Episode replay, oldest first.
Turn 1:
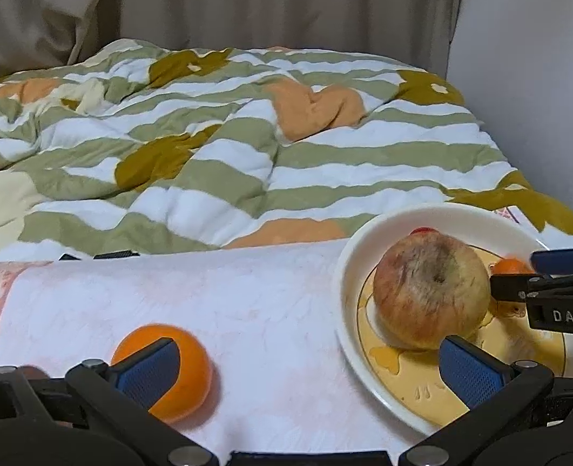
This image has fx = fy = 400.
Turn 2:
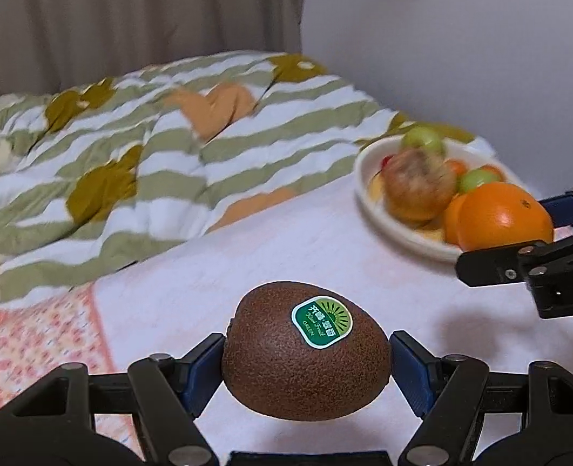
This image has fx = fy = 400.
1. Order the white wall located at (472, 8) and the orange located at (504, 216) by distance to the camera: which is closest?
The orange
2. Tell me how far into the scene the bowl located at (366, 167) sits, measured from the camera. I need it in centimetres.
42.6 cm
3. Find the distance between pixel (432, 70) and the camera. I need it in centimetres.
97.7 cm
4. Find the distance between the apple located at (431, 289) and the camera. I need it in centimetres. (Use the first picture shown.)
21.4 cm
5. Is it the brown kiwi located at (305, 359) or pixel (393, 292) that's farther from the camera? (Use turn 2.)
Pixel (393, 292)
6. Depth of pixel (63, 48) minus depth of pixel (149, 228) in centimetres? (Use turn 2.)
50.4 cm
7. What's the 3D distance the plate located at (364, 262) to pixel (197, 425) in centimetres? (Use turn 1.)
15.8 cm
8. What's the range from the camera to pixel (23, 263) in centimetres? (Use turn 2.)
57.6 cm
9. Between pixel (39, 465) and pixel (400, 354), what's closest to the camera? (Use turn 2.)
Pixel (39, 465)
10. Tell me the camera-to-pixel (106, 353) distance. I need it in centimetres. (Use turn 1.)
24.4 cm
